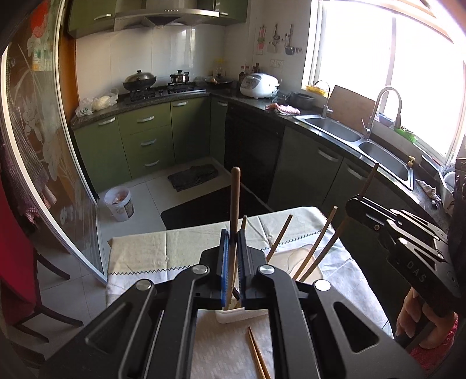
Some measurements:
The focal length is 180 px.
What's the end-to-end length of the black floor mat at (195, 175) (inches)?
18.6
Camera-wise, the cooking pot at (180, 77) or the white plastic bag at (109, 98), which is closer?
white plastic bag
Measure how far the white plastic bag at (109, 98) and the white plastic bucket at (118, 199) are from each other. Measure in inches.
35.7
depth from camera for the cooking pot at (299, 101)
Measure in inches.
47.3
